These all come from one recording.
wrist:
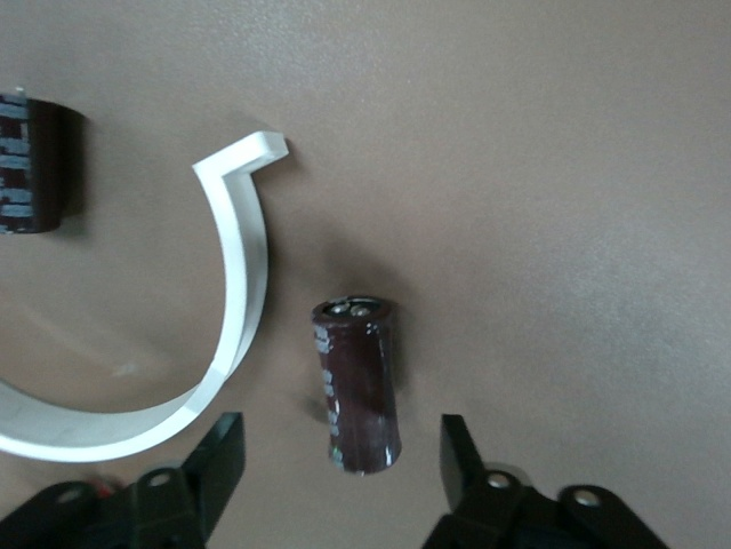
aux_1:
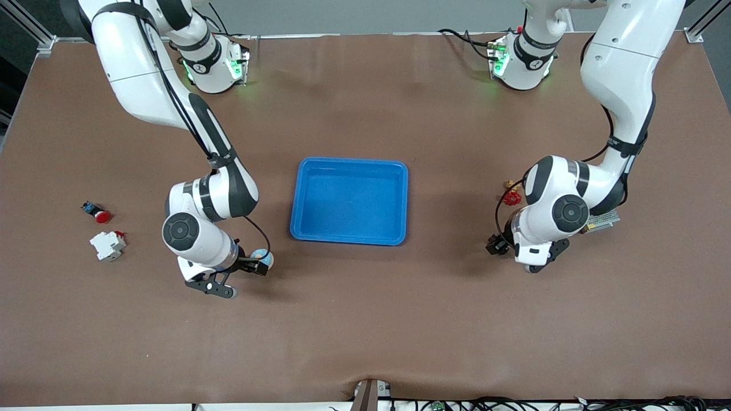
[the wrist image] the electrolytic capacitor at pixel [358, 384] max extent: 0.065 meters
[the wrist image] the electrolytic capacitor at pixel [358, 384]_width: 0.025 meters
